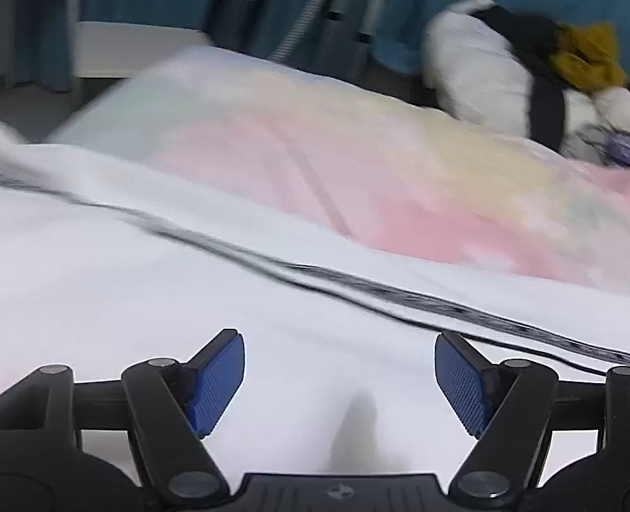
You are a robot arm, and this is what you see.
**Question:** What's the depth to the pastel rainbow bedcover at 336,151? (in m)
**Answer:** 0.549 meters

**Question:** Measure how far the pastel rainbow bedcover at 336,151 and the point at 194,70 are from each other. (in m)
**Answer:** 0.223 meters

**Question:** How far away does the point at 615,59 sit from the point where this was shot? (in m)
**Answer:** 1.239 meters

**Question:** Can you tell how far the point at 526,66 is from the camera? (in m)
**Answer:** 1.294 meters

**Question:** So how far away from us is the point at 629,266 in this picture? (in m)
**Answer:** 0.591 meters

